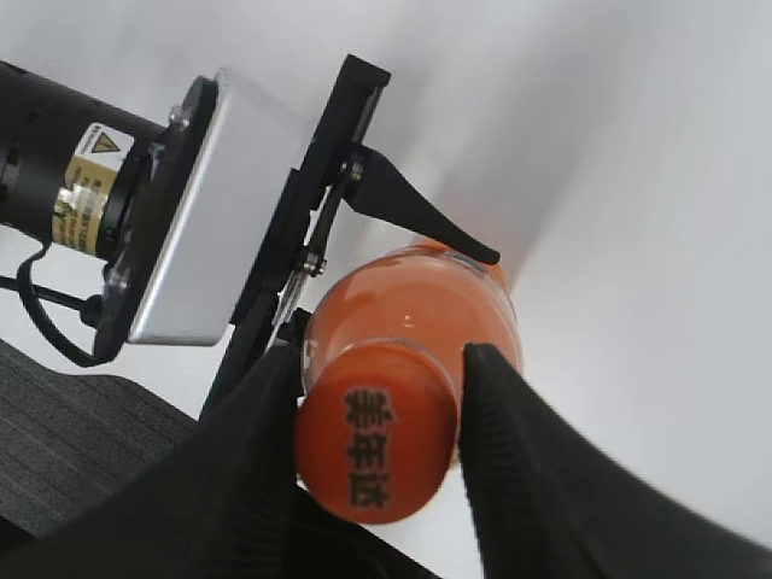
Right now, the cap at (375, 448) is 20 mm from the gripper tips.
